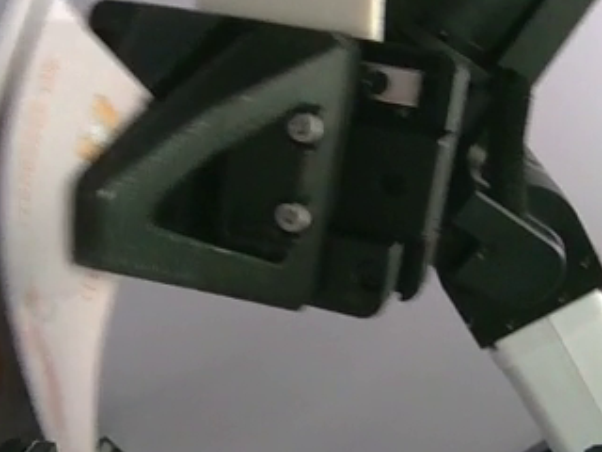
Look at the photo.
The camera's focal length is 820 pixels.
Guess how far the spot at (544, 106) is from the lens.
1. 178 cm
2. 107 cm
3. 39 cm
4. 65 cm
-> 4.
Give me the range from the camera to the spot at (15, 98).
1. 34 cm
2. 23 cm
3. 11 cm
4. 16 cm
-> 3.
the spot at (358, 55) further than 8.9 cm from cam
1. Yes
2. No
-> 1.
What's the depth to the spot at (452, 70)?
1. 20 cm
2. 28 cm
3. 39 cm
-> 1.
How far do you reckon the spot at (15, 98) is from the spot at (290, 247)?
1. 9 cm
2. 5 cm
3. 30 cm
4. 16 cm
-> 1.
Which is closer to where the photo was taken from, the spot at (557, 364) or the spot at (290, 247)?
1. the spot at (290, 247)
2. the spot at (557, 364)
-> 1.
